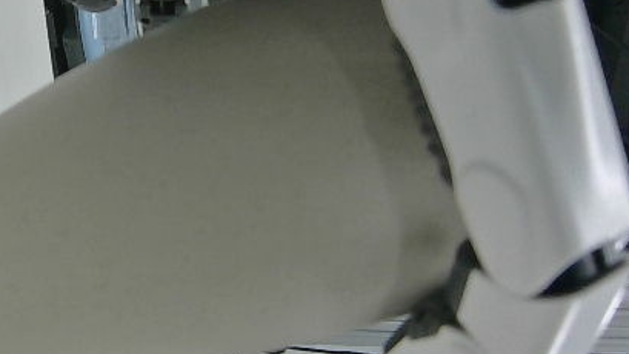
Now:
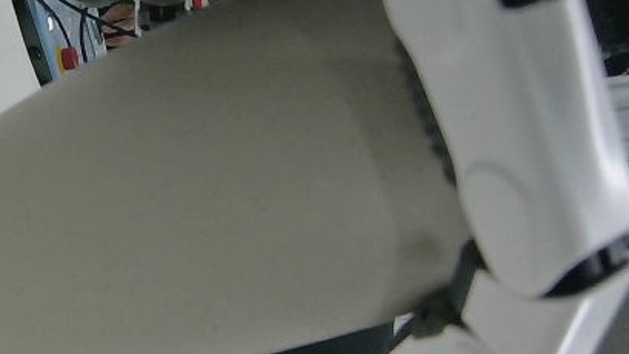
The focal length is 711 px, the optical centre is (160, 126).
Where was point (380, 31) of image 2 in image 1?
moved
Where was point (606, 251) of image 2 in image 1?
on the gripper
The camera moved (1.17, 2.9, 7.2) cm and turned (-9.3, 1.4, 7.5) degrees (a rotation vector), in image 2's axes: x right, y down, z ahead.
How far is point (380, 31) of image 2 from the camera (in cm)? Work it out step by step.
Same point in image 1: it moved, so can't triangulate
Depth by eye ≈ 10.4 cm
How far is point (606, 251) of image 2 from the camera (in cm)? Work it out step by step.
Same point in image 1: it moves with the camera, so can't triangulate
Depth by eye ≈ 8.1 cm
